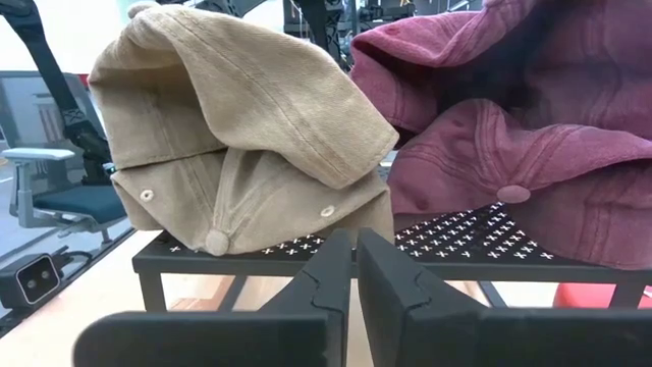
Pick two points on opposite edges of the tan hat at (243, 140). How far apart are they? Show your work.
Actual size ~ 14.2 cm
Endpoints: (243, 20), (243, 251)
Size in pixels = 251 - 20 = 231 px
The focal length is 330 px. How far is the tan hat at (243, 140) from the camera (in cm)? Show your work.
Depth = focal length * actual size / size in pixels = 330 * 14.2 / 231 = 20.3 cm
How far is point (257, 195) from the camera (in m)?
0.22
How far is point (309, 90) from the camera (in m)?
0.18
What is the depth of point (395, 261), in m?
0.08
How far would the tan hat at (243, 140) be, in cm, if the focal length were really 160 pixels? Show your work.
Depth = focal length * actual size / size in pixels = 160 * 14.2 / 231 = 9.8 cm
